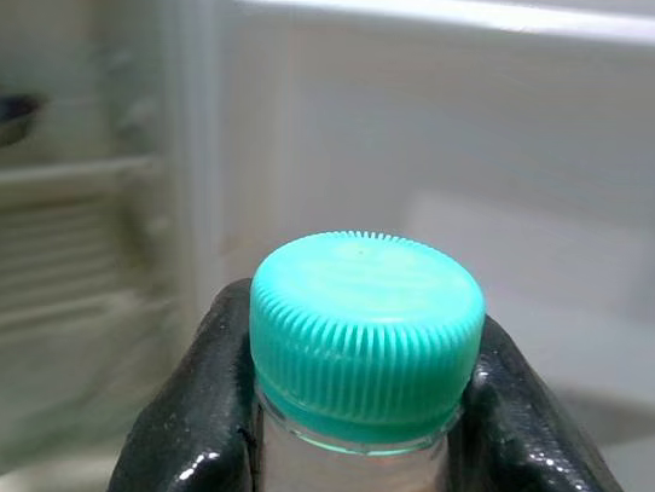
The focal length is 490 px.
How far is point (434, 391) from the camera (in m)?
0.061
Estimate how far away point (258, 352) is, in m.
0.066
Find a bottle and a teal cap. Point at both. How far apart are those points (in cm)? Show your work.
Bottle: pixel (361, 409), depth ≈ 6.0 cm
Teal cap: pixel (367, 329), depth ≈ 5.8 cm
Difference across the image ≈ 1.0 cm
Depth difference = 6.0 − 5.8 = 0.2 cm
Straight-line distance = √(difference across the image² + depth difference²) = √(1.0² + 0.2²) = 1.0 cm
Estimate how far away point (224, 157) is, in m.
0.390
